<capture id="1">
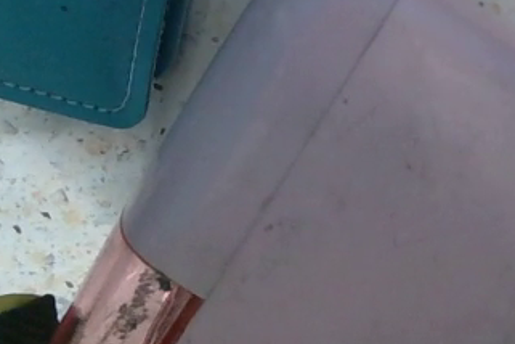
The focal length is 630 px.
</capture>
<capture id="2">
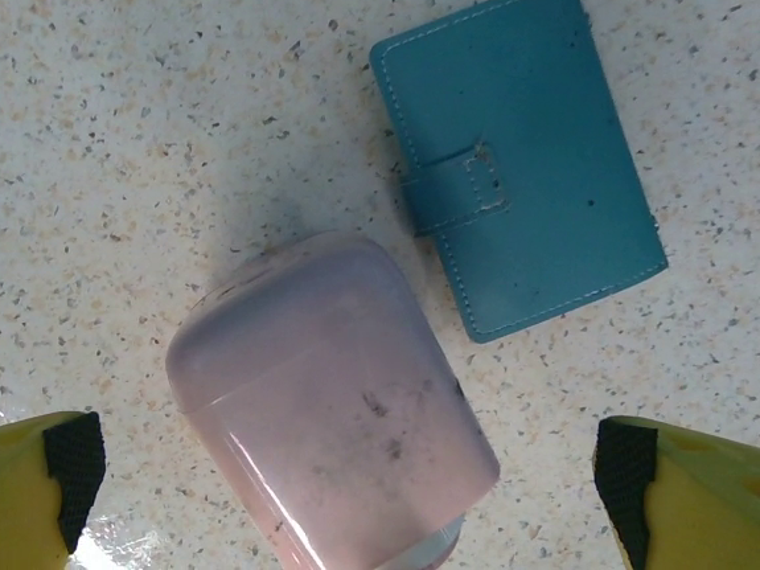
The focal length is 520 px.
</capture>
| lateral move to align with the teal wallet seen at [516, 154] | right 2 in |
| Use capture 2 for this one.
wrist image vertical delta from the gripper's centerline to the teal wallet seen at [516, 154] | up 1 in |
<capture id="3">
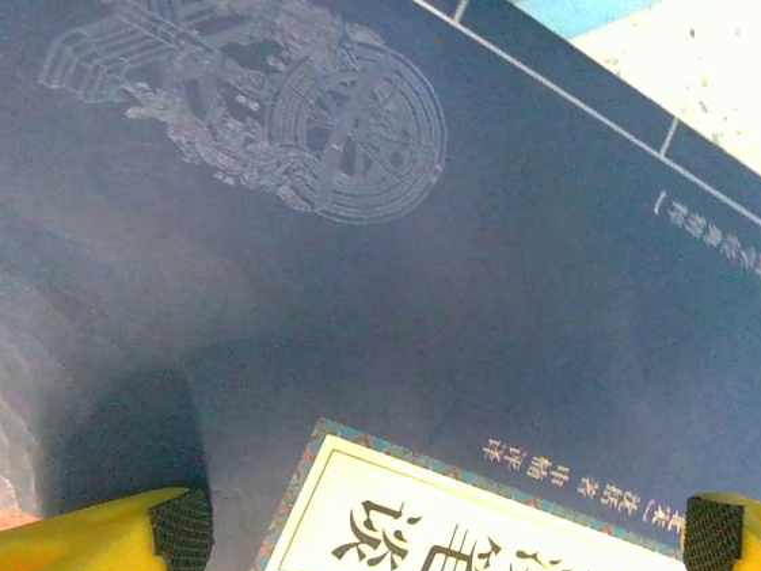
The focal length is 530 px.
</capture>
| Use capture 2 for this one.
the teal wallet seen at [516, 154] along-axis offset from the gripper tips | 4 in |
